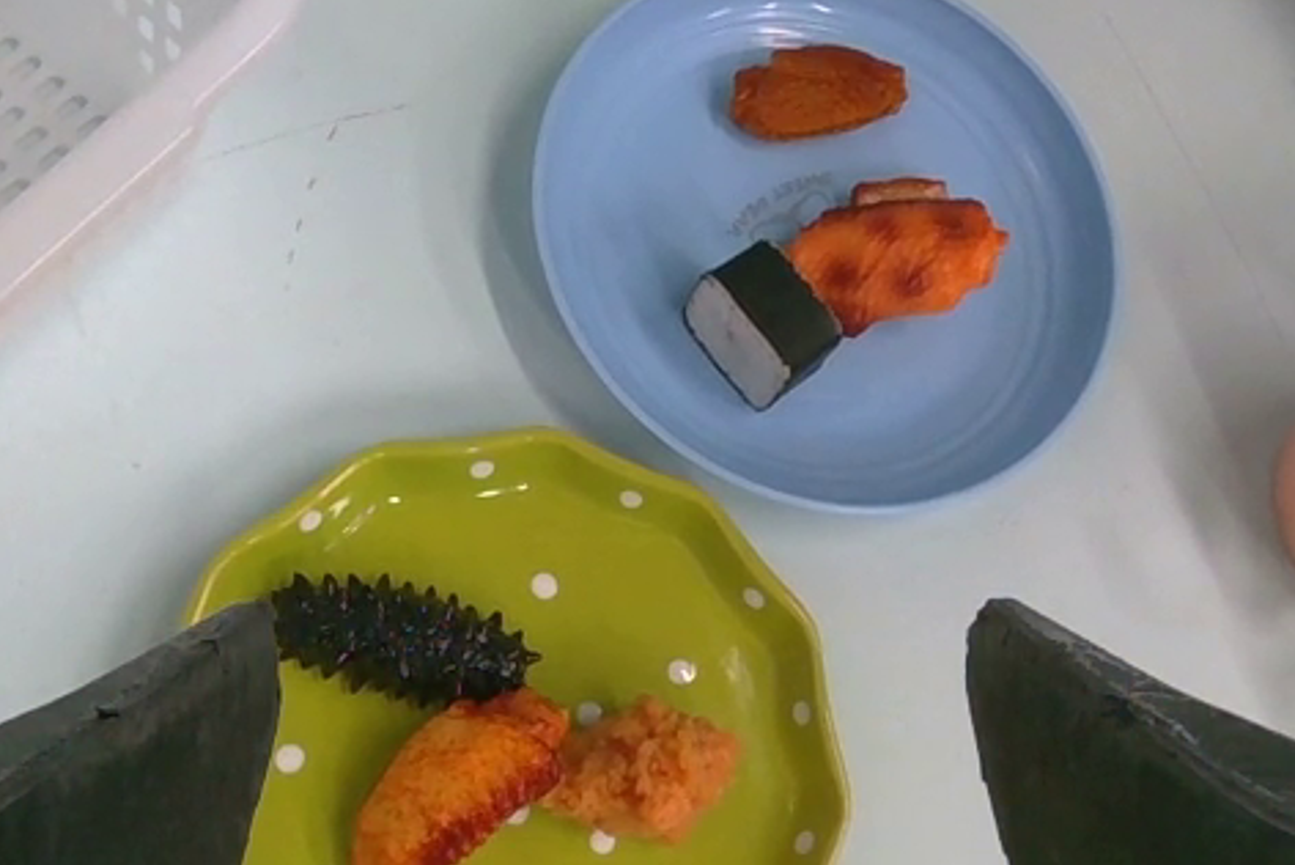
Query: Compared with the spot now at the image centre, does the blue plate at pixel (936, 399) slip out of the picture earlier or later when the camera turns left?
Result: Earlier.
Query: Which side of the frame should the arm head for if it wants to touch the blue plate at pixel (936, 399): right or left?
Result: Right.
